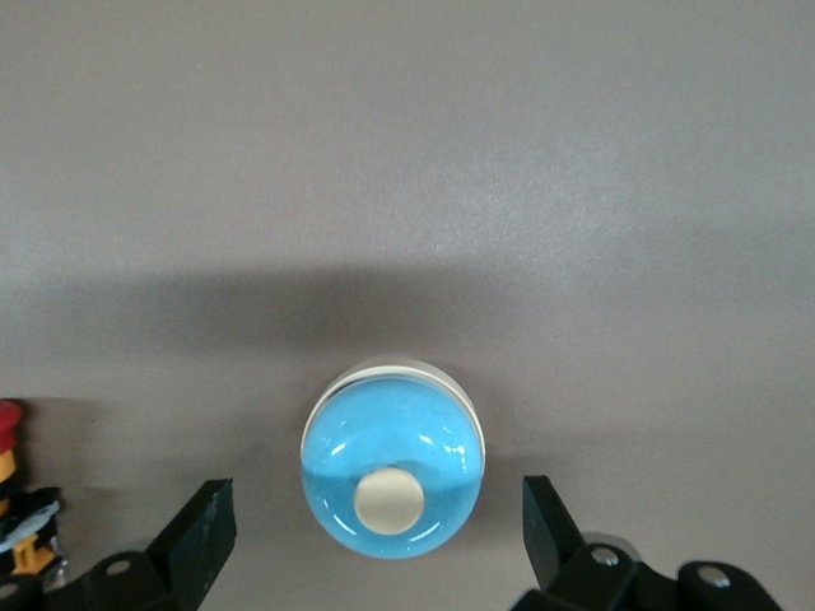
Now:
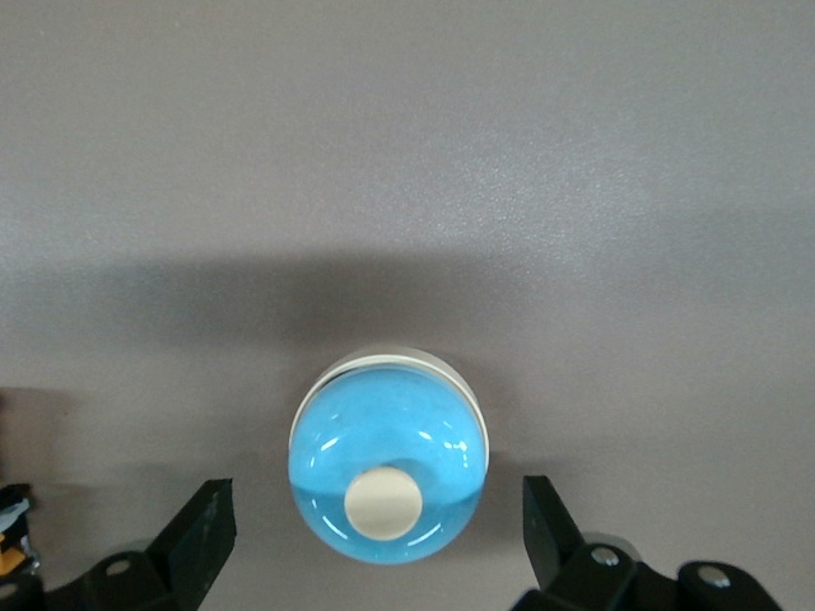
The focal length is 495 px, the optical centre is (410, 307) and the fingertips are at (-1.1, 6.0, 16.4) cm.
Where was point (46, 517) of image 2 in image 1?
[74, 518]
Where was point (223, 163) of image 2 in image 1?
[240, 190]
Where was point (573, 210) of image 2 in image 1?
[561, 232]
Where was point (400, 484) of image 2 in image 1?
[404, 484]
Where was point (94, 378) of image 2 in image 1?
[120, 389]
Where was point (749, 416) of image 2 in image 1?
[728, 420]
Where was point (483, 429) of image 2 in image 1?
[479, 434]
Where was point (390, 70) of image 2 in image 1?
[392, 106]
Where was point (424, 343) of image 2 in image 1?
[425, 354]
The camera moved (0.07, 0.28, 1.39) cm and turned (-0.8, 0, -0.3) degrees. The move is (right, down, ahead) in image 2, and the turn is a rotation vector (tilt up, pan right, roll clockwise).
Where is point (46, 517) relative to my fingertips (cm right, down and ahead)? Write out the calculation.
Same point in image 1: (74, 518)
Lens distortion: small
Without the rotation = (74, 518) rotated by (0.8, 0, 0.3) degrees = (75, 508)
Shift in x = 75 − 46 = 29 px
Pixels from centre = 75 − 410 = -335 px
Depth = (focal length × move right − pixels from centre × move ahead) / shift = (495 × 0.07 − (-335) × 1.39) / 29 = (34.65 − (-465.65)) / 29 = 500.3 / 29 = 17.3 cm
Right of the camera ≈ -12.9 cm
Down from the camera ≈ 7.4 cm
Offset = (right, down, depth) − fingertips = (-12.9, 7.4, 17.3) − (-1.1, 6.0, 16.4) = (-11.8, 1.4, 0.9) cm
Between the fingers? no
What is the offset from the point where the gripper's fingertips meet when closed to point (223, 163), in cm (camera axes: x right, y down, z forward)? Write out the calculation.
Same point in image 1: (240, 190)
Lens distortion: small
Without the rotation = (240, 190) rotated by (0.8, 0, 0.3) degrees = (240, 182)
Shift in y = 182 − 163 = 19 px
Pixels from centre = 182 − 307 = -125 px
Depth = (focal length × move down − pixels from centre × move ahead) / shift = (495 × 0.28 − (-125) × 1.39) / 19 = (138.6 − (-173.75)) / 19 = 312.35 / 19 = 16.4 cm
Right of the camera = (x − centre x) × depth / focal length = (223 − 410) × 16.4 / 495 = -6.2 cm
Down from the camera = (y − centre y) × depth / focal length = (163 − 307) × 16.4 / 495 = -4.8 cm
Offset = (right, down, depth) − fingertips = (-6.2, -4.8, 16.4) − (-1.1, 6.0, 16.4) = (-5.1, -10.8, 0.0) cm
Between the fingers? no
